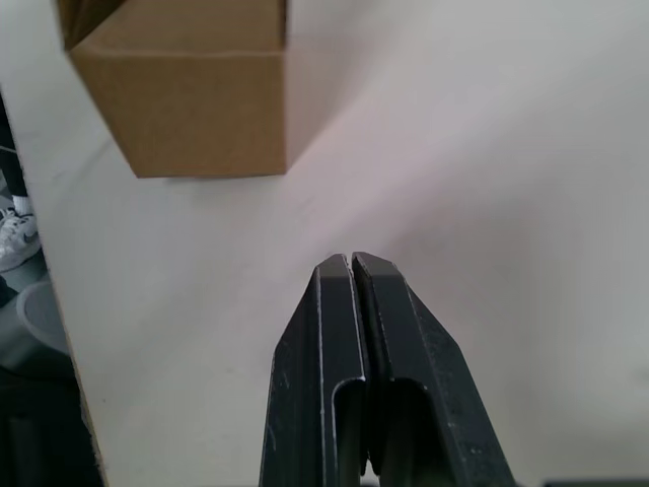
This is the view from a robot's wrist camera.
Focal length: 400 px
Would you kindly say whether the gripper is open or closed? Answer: It looks closed.
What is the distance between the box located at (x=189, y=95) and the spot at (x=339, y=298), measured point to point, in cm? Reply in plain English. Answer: The vector from the box located at (x=189, y=95) to the spot at (x=339, y=298) has a length of 9.9 cm.
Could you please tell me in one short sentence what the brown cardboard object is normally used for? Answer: It is normally used for holding, storing or carrying things.
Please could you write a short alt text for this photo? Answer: Black robot gripper above a white table with a cardboard box
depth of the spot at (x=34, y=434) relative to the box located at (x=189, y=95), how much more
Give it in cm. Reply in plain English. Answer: The depth gap between the box located at (x=189, y=95) and the farther spot at (x=34, y=434) is 11.8 cm.
